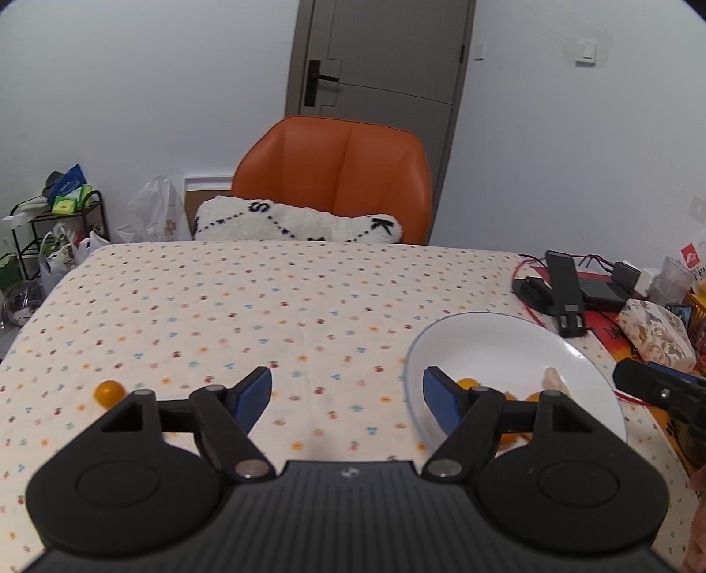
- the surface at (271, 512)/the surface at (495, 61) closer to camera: the surface at (271, 512)
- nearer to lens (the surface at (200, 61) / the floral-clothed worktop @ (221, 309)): the floral-clothed worktop @ (221, 309)
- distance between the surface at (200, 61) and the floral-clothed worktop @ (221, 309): 1478 millimetres
